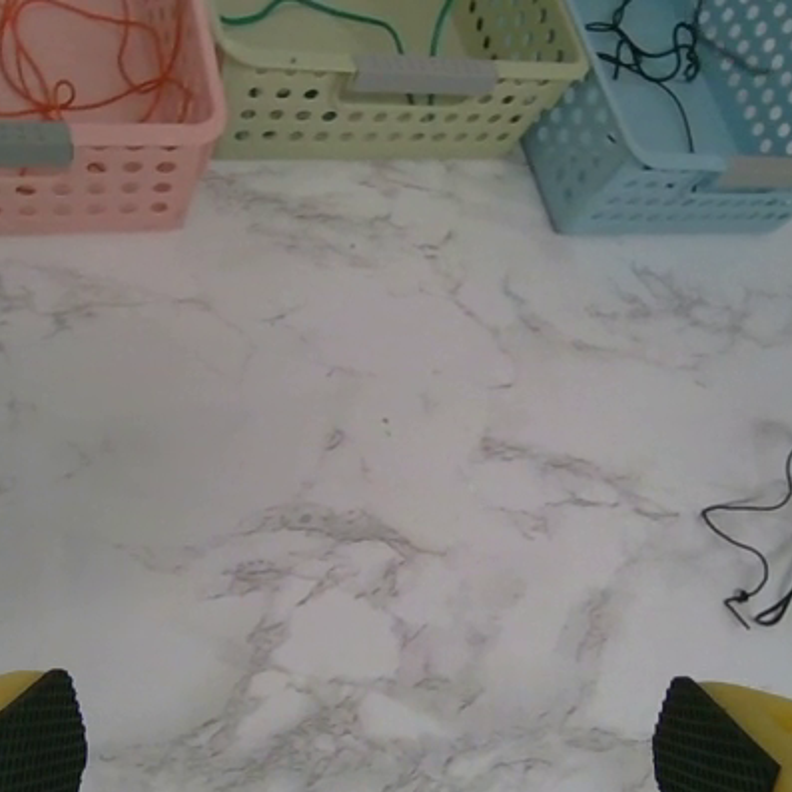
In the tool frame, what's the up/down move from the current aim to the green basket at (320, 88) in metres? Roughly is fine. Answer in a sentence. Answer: The green basket at (320, 88) is 0.05 metres up.
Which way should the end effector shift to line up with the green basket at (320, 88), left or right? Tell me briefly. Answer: Left!
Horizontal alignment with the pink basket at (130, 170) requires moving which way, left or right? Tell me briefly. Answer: Looks like left.
